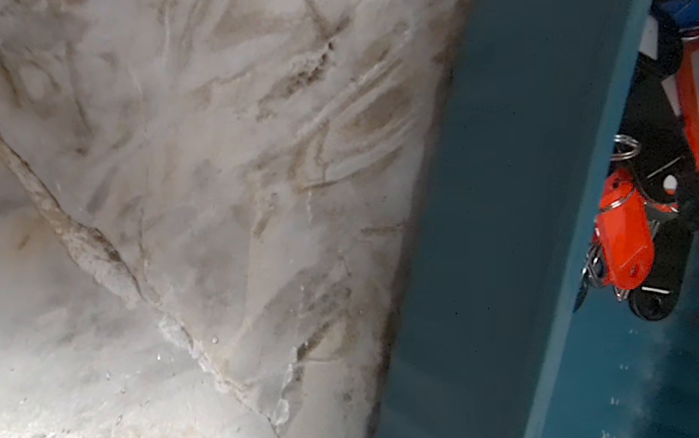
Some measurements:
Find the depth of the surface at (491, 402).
0.165 metres
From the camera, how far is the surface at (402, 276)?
0.215 metres
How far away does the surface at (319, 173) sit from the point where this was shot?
0.190 metres
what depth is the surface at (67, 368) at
0.145 metres
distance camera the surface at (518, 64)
0.185 metres
